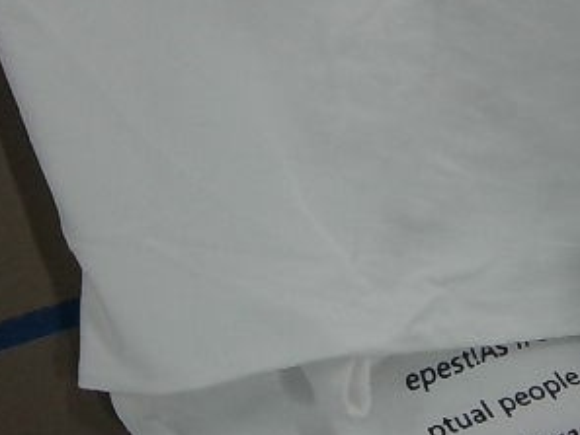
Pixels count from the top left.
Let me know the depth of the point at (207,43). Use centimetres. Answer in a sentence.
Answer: The point at (207,43) sits 37.1cm from the camera.
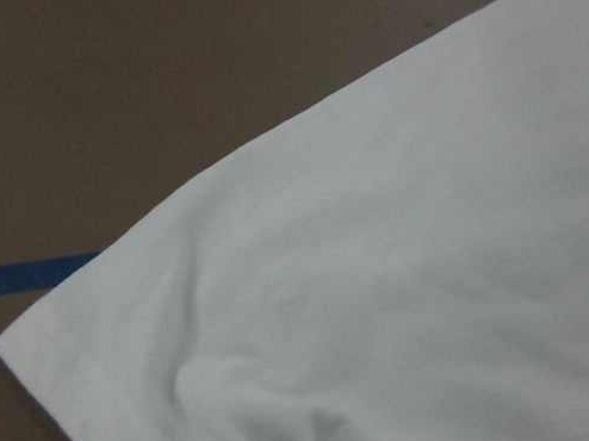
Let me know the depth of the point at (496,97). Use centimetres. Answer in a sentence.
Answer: The point at (496,97) sits 21.9cm from the camera.
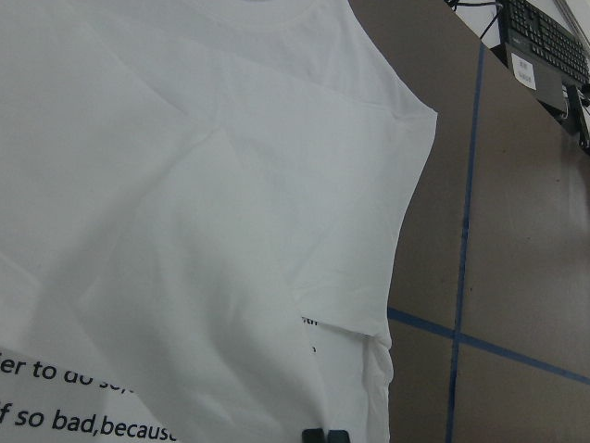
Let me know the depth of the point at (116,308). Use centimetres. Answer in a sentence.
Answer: The point at (116,308) sits 19.9cm from the camera.
